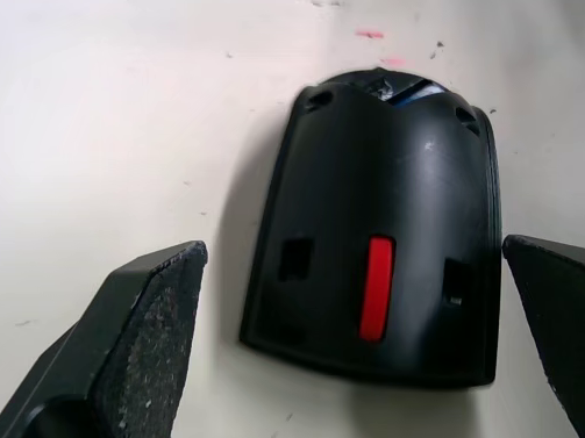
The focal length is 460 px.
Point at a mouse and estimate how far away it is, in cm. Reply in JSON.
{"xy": [373, 282], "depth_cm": 9.8}
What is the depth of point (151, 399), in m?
0.069
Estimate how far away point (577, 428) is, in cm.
7.8
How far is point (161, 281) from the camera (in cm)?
7.5
